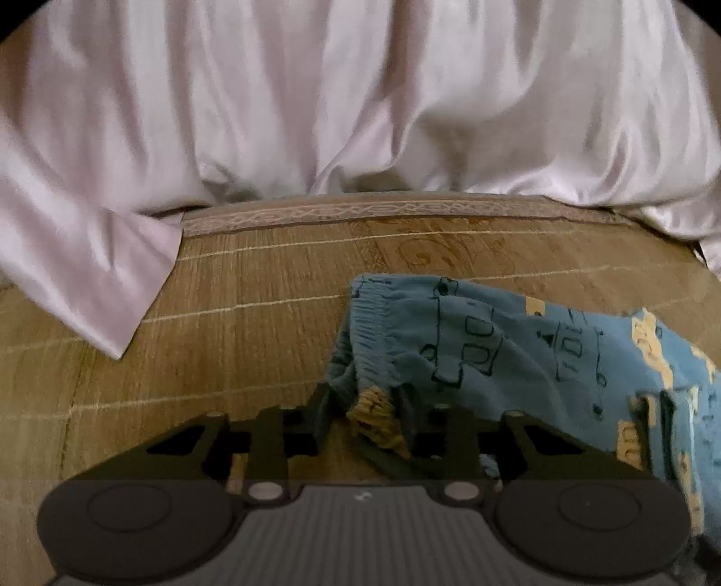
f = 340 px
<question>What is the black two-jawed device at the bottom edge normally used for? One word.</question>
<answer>gripping</answer>
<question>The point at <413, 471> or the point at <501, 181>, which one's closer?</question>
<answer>the point at <413, 471></answer>
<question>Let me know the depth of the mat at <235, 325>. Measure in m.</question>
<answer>0.217 m</answer>
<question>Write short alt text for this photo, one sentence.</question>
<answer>A black gripper reaches toward a blue patterned garment on a brown surface, with shiny pale pink fabric behind it.</answer>
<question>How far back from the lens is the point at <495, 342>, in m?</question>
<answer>0.191 m</answer>
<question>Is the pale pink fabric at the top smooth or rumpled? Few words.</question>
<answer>rumpled, hanging in loose folds</answer>
